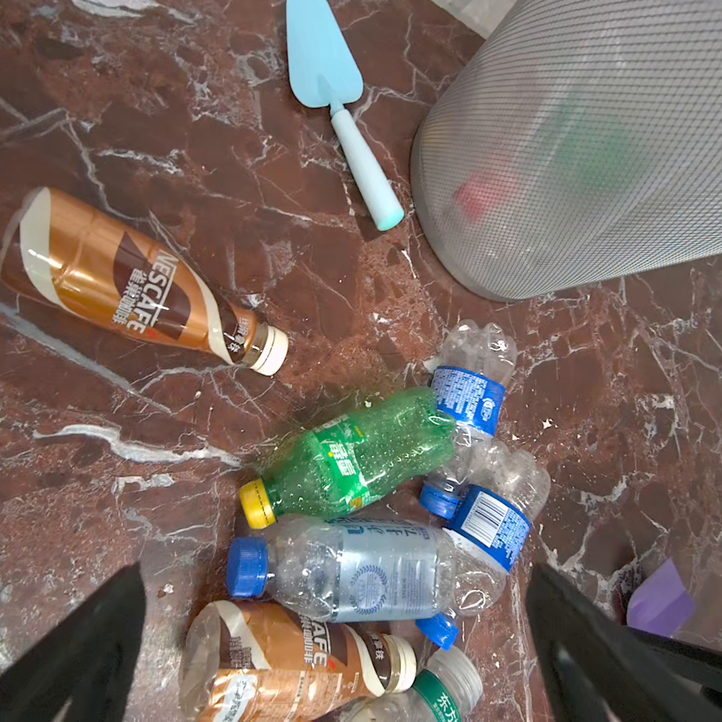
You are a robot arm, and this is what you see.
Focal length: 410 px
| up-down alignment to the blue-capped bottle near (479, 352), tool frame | 6 cm down |
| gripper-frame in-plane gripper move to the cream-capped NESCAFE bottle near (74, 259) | 13 cm left / 4 cm up |
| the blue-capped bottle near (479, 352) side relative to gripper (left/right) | Right |
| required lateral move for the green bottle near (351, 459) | Right |
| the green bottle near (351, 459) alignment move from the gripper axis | 1 cm right / 9 cm down |
